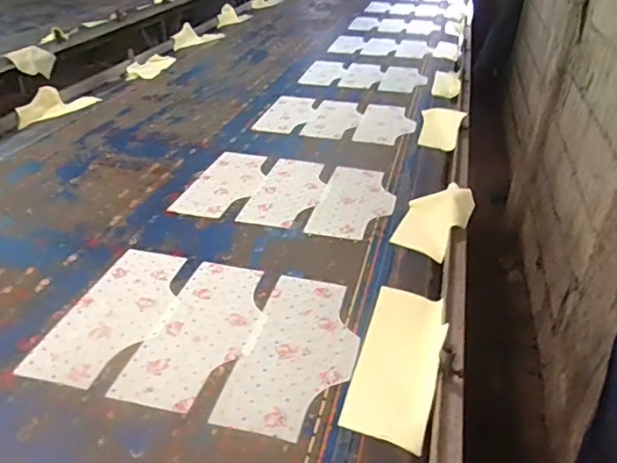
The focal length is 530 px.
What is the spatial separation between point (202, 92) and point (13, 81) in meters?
1.059

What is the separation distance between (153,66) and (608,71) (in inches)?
68.34

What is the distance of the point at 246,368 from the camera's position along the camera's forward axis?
77.4cm

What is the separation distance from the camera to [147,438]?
67.6 centimetres

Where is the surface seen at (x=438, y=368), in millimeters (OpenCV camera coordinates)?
(183, 193, 740)

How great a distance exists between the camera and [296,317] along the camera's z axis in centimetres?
86.9

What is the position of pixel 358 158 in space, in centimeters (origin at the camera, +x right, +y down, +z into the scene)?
(13.7, -19.8, 142.8)

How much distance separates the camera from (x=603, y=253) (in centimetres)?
152.6

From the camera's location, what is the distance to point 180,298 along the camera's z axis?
0.911m

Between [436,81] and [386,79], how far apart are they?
0.196 m

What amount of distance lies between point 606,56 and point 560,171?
0.489 metres

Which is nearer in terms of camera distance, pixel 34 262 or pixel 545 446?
pixel 34 262

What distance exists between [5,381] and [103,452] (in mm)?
214

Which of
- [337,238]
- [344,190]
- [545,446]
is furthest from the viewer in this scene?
[545,446]

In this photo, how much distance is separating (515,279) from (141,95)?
77.39 inches

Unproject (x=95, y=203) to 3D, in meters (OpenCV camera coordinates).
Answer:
(-0.488, -0.063, 1.204)

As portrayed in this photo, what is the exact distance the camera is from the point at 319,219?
3.735 ft

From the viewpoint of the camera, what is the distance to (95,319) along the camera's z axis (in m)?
0.867

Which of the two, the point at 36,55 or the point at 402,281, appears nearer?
the point at 402,281

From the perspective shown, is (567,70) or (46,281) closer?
(46,281)

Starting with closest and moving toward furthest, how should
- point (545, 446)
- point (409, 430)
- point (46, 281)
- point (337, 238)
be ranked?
point (409, 430), point (46, 281), point (337, 238), point (545, 446)

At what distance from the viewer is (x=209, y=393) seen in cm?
73.4

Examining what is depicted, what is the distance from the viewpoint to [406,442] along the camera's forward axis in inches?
26.87
